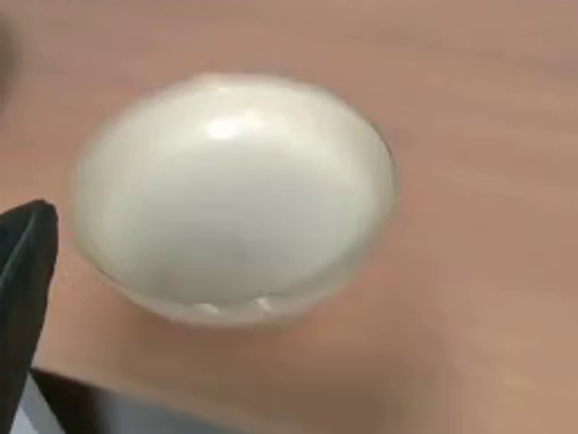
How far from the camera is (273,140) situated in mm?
369

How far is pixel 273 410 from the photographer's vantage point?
28.0cm

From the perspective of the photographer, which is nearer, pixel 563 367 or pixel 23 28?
pixel 563 367

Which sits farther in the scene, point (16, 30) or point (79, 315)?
point (16, 30)

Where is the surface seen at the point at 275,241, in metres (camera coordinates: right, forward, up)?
(-0.006, 0.334, -0.011)

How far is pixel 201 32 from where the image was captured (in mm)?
440

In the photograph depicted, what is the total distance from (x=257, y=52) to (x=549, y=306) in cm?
21.9

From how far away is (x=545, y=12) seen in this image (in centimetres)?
43.3

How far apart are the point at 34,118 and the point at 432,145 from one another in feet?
0.70

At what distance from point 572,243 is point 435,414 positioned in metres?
0.10

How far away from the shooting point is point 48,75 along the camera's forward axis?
426mm

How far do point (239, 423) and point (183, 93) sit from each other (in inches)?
6.60

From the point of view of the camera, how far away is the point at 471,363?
11.33 inches

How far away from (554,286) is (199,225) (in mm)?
158

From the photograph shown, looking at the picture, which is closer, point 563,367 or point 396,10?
point 563,367

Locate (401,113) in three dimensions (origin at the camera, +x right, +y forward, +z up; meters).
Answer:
(0.058, 0.383, 0.053)

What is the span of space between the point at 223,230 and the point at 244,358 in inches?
2.70

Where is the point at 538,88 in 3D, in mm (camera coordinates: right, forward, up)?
(132, 390, 67)

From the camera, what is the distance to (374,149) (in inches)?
13.48

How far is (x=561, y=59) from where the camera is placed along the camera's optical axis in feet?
1.33

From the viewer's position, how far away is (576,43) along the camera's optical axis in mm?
413
